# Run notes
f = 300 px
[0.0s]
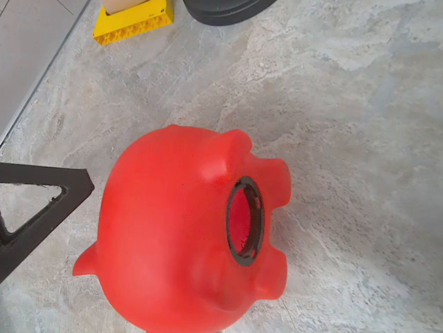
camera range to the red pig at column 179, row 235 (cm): 13.2
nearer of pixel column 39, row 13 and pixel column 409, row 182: pixel column 409, row 182
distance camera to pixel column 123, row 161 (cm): 15.1
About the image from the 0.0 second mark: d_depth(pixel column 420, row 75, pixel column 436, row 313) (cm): 3.6
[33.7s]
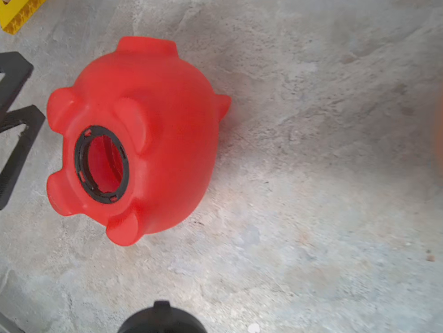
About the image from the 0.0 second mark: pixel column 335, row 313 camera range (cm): 19.8
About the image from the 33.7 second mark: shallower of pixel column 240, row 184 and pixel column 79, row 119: pixel column 79, row 119
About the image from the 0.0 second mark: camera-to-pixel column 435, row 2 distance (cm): 23.0
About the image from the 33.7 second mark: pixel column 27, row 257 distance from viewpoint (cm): 32.3
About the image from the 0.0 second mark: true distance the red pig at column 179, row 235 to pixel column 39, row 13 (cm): 44.2
